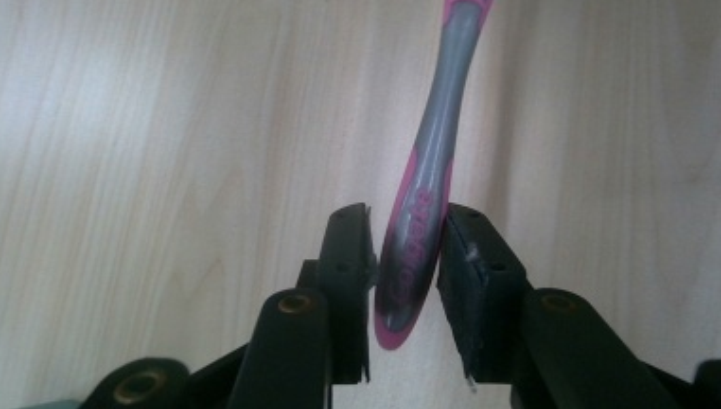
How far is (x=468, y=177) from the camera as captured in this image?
5.95 inches

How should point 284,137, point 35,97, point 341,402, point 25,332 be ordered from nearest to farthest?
point 341,402, point 284,137, point 25,332, point 35,97

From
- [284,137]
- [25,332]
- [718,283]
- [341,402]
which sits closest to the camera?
[718,283]

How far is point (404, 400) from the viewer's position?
0.146 m

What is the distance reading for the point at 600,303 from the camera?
5.22 inches

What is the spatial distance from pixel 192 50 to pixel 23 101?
0.362 ft

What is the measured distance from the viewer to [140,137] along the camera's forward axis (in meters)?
0.199

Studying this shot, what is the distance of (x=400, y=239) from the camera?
9.2 centimetres

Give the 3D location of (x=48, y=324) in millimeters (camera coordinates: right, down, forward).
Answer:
(-152, 58, 197)

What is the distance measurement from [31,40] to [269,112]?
165mm

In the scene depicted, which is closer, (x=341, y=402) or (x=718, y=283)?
(x=718, y=283)

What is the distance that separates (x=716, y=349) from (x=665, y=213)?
0.142 ft

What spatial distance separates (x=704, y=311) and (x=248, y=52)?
19.9cm

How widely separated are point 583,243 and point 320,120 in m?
0.110

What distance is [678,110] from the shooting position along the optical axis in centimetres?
13.4

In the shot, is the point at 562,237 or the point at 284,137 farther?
the point at 284,137

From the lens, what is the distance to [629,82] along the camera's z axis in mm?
140

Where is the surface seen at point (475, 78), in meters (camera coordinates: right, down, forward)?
(0.044, -0.048, 0.156)

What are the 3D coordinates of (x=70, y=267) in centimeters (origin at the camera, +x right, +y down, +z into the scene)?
(-14.1, 3.1, 19.9)

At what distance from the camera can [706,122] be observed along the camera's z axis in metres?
0.131

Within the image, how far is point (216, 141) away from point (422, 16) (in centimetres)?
10.4

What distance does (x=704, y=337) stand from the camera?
0.404 ft

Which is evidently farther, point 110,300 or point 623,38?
point 110,300
